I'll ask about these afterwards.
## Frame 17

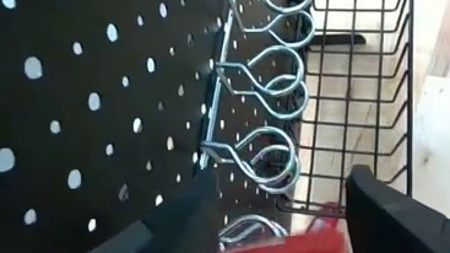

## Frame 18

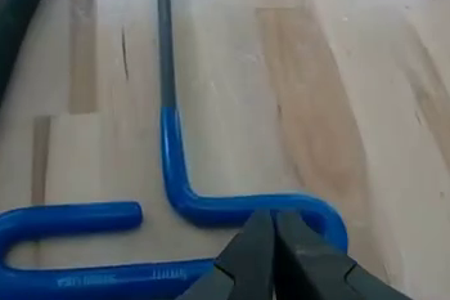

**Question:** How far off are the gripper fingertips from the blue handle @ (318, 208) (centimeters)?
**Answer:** around 2.4 cm

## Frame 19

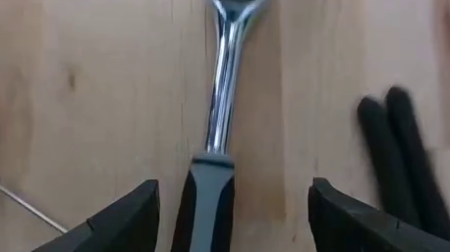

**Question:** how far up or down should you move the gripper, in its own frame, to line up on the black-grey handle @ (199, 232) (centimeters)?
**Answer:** down by 2.7 cm

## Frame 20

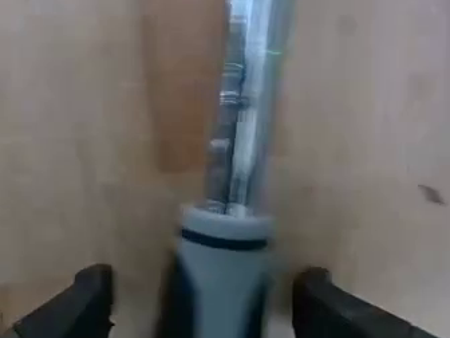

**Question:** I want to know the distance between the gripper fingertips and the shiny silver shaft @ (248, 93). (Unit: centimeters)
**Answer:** around 5.2 cm

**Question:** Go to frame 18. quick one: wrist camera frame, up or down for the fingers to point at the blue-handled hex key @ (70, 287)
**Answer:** down

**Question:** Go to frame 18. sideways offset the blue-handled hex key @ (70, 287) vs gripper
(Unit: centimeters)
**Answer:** left by 5.3 cm

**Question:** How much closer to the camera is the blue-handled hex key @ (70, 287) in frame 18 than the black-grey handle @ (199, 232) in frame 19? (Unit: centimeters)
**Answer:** 2.7 cm

